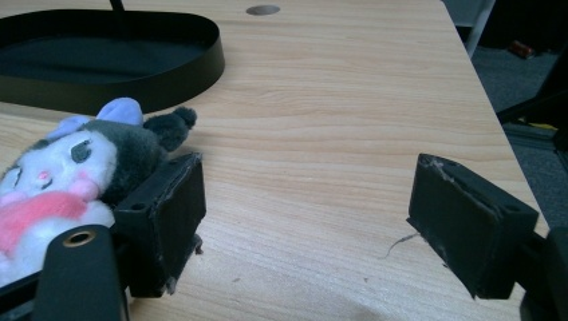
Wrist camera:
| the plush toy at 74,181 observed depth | 11.7 cm |
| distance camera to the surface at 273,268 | 13.3 cm |
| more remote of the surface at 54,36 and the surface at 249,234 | the surface at 54,36 |
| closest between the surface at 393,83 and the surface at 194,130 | the surface at 194,130 |
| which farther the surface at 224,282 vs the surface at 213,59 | the surface at 213,59 |
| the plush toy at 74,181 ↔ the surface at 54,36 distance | 36.4 cm |
